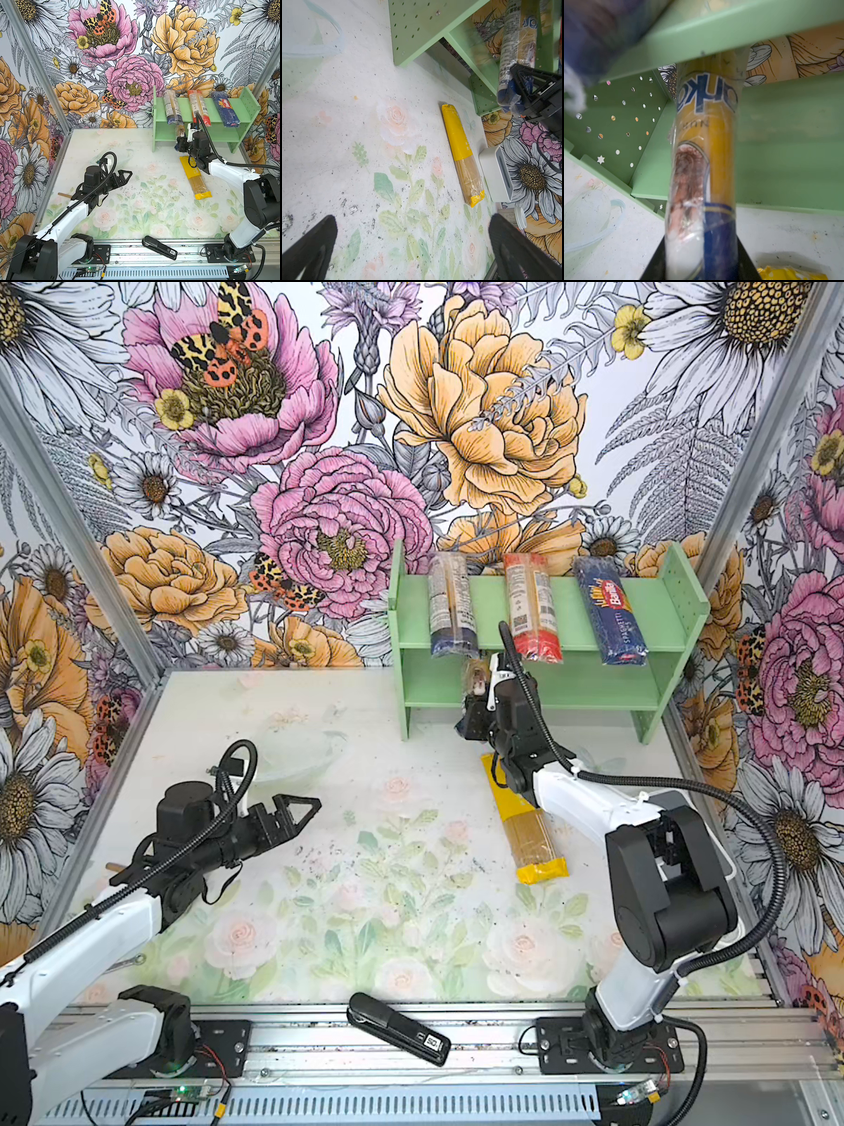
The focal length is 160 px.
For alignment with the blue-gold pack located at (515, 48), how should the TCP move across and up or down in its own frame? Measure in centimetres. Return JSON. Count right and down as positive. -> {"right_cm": 19.7, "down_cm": -9.2}
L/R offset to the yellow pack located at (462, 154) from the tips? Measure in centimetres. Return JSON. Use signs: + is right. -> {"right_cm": 13.6}
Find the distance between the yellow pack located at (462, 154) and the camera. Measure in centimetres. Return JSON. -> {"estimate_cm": 42.7}
